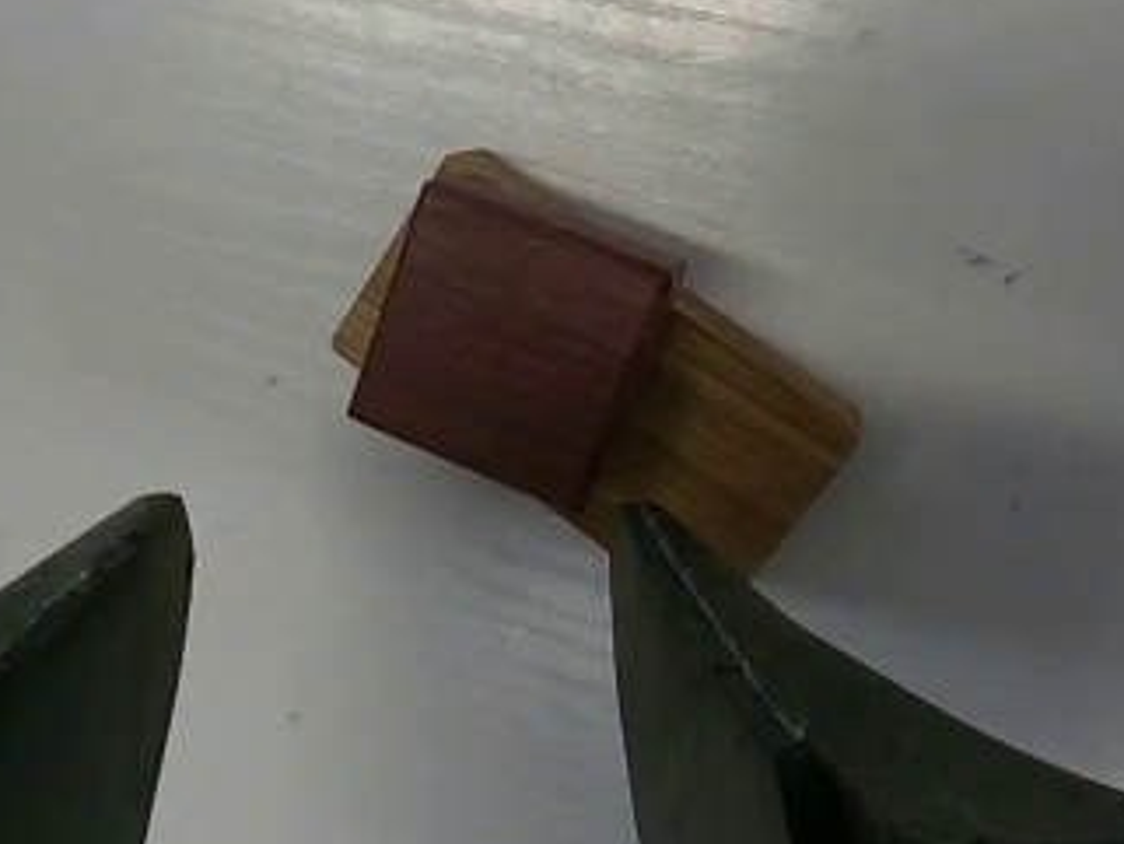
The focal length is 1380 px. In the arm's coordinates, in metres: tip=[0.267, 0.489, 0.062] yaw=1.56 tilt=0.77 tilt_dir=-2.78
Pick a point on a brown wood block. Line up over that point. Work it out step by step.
Brown wood block: at (733, 439)
Spot straight below the gripper: (503, 459)
Error right in the picture: about 0.032 m
Error up in the picture: about 0.007 m
Picture right, in the arm's axes = (cos(yaw), sin(yaw)) = (cos(1.56), sin(1.56)) = (0.011, 1.000)
Picture up, in the arm's axes = (-sin(yaw), cos(yaw)) = (-1.000, 0.011)
Move = error right * picture right + error up * picture up = 0.032 * (0.011, 1.000) + 0.007 * (-1.000, 0.011) = (-0.007, 0.032) m
Target = tip + move = (0.267, 0.489) + (-0.007, 0.032) = (0.260, 0.521) m
Length of the move = sqrt((-0.007)^2 + 0.032^2) = 0.033 m
Lined up before the move (within 0.02 m)? 0.033 >= 0.02, so no
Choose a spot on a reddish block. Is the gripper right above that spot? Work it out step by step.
Reddish block: at (523, 320)
Spot straight below the gripper: (503, 459)
Error right in the picture: about 0.011 m
Error up in the picture: about 0.023 m
Picture right, in the arm's axes = (cos(yaw), sin(yaw)) = (cos(1.56), sin(1.56)) = (0.011, 1.000)
Picture up, in the arm's axes = (-sin(yaw), cos(yaw)) = (-1.000, 0.011)
Move = error right * picture right + error up * picture up = 0.011 * (0.011, 1.000) + 0.023 * (-1.000, 0.011) = (-0.023, 0.011) m
Target = tip + move = (0.267, 0.489) + (-0.023, 0.011) = (0.244, 0.500) m
Length of the move = sqrt((-0.023)^2 + 0.011^2) = 0.025 m
Lined up (within 0.02 m)? 0.025 >= 0.02, so no
